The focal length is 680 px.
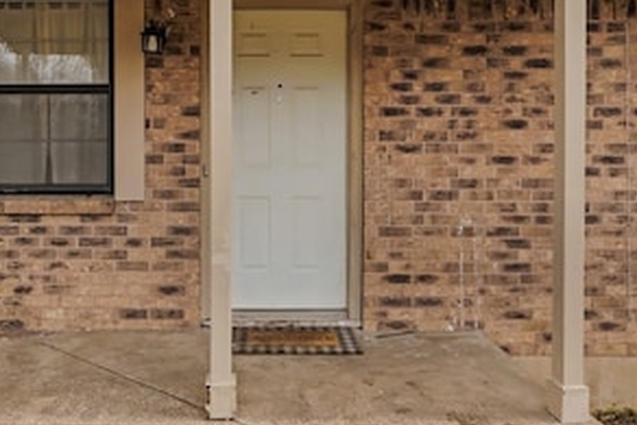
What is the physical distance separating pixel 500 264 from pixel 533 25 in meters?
1.50

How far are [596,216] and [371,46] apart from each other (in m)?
1.74

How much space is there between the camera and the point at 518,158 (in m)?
4.30

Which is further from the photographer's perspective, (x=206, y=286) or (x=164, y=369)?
(x=206, y=286)

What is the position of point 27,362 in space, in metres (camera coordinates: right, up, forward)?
(-1.56, -0.80, 3.60)

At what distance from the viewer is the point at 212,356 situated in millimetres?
3015

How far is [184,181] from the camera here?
416cm

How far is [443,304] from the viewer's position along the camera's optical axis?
14.3ft

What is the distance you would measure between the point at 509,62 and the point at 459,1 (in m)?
0.49

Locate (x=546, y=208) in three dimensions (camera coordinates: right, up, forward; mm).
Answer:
(1395, 42, 4345)

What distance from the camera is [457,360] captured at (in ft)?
12.6

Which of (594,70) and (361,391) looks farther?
(594,70)

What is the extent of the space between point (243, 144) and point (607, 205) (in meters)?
2.29

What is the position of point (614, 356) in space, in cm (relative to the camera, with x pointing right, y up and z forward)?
(180, -87, 445)

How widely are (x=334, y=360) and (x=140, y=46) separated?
2155mm

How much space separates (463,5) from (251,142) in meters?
1.57

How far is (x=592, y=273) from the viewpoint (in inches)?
173

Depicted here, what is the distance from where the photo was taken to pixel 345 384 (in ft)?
11.2

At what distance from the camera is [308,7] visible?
13.9 ft

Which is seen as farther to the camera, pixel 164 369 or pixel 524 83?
pixel 524 83

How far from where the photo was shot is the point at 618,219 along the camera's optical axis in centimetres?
438
